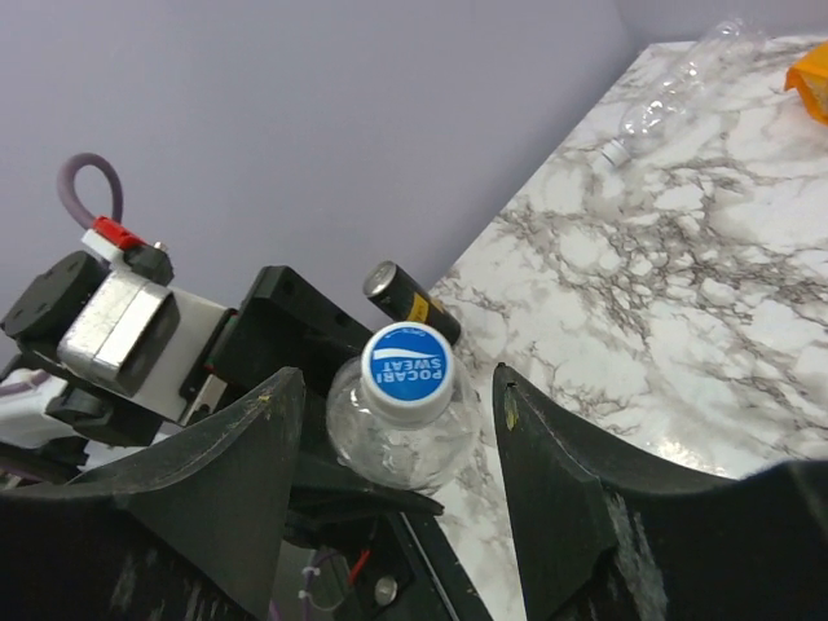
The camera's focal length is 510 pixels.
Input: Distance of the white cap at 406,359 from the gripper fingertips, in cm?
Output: Approx. 3.9 cm
